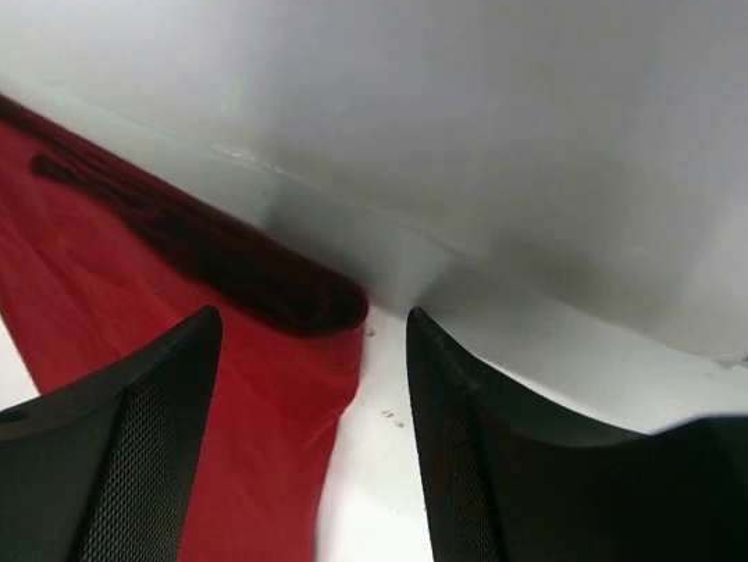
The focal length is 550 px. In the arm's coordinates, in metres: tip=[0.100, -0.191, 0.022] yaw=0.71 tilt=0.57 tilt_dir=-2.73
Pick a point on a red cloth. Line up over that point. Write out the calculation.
Red cloth: pixel (96, 256)
Going straight down, the gripper lands at: (330, 292)
Offset right in the picture: about -0.098 m
Offset up in the picture: about -0.025 m (measured parallel to the ground, though from here the point appears above the landing spot)
Picture right, in the arm's axes = (cos(yaw), sin(yaw)) = (cos(0.71), sin(0.71)) = (0.758, 0.652)
Picture up, in the arm's axes = (-sin(yaw), cos(yaw)) = (-0.652, 0.758)
Move = offset right * picture right + offset up * picture up = -0.098 * (0.758, 0.652) + (-0.025) * (-0.652, 0.758) = (-0.058, -0.083) m
Target = tip + move = (0.100, -0.191) + (-0.058, -0.083) = (0.042, -0.274) m
Length of the move = sqrt((-0.058)^2 + (-0.083)^2) = 0.101 m
Lined up before moving (within 0.02 m)? 0.101 >= 0.02, so no
